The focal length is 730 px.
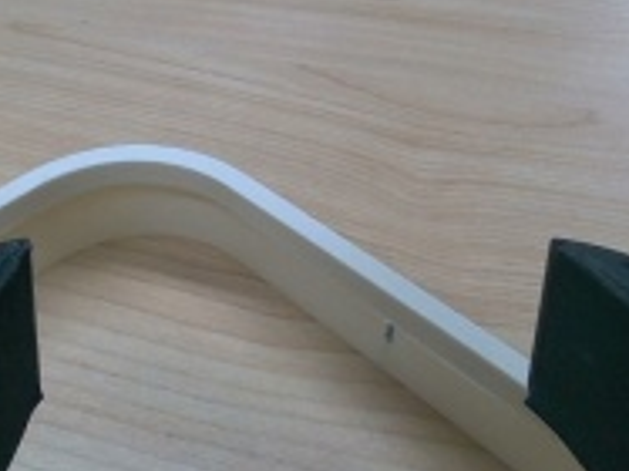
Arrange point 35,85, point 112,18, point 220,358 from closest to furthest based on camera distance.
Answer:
point 220,358, point 35,85, point 112,18

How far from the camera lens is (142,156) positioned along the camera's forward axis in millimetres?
173

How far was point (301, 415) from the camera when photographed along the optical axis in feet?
0.545

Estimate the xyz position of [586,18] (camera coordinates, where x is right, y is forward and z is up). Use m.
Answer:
(0.100, 0.287, 0.081)

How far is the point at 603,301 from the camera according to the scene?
3.51 inches

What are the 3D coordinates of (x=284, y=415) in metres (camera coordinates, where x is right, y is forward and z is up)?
(-0.007, 0.166, -0.041)

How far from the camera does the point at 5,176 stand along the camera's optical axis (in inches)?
8.45

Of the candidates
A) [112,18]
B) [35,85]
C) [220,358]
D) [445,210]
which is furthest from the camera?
[112,18]

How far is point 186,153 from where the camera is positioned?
174 mm

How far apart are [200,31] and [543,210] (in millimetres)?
141

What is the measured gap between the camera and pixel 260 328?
7.16 inches

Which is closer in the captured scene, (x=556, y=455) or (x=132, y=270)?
(x=556, y=455)

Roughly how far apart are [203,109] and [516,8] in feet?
0.433

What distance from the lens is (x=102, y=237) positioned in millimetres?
196

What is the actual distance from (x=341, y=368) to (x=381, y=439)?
2.0 centimetres

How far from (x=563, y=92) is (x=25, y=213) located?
0.179m

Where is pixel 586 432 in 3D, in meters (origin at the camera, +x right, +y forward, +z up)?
(0.033, 0.093, -0.024)

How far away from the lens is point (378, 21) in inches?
11.10

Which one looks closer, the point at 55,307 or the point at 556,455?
the point at 556,455

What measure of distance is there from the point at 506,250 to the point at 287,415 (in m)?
0.078

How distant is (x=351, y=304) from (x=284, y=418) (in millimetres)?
30

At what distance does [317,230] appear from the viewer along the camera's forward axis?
16.0 cm

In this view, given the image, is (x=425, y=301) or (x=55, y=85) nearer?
(x=425, y=301)
